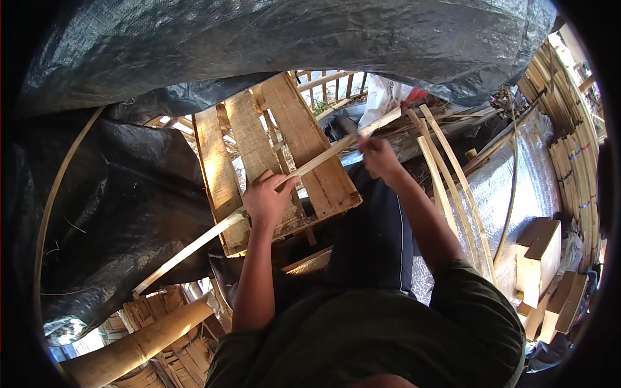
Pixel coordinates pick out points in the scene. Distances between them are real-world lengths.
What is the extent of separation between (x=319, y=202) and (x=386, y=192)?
0.651ft

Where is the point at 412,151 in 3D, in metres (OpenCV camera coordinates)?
(0.589, -0.213, 0.998)

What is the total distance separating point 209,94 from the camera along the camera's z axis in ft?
1.600

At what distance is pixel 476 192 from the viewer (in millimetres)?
522

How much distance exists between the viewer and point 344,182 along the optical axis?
46.7 cm

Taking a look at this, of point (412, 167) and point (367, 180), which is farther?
point (412, 167)

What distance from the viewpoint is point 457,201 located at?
530 millimetres

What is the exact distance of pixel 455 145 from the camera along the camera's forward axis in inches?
43.36

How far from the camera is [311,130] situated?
477 mm

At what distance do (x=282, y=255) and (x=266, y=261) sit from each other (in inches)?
14.05

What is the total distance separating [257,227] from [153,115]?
26.48 inches

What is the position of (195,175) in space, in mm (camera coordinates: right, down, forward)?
(-493, -57, 771)

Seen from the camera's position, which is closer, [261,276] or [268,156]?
[261,276]

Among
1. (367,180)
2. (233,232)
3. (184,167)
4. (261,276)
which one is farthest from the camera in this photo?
(184,167)

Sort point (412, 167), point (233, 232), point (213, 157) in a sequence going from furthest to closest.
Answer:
point (412, 167) → point (213, 157) → point (233, 232)

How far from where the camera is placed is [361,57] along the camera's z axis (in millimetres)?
352

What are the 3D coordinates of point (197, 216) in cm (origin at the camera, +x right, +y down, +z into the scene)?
(-46.9, 11.5, 74.1)

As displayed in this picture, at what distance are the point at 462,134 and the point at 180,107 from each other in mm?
1574

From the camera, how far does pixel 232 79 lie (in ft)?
1.616

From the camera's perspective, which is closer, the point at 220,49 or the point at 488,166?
the point at 220,49

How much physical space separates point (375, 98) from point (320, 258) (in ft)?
2.491

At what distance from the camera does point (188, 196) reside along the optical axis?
76.5 centimetres

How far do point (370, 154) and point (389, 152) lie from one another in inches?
1.62
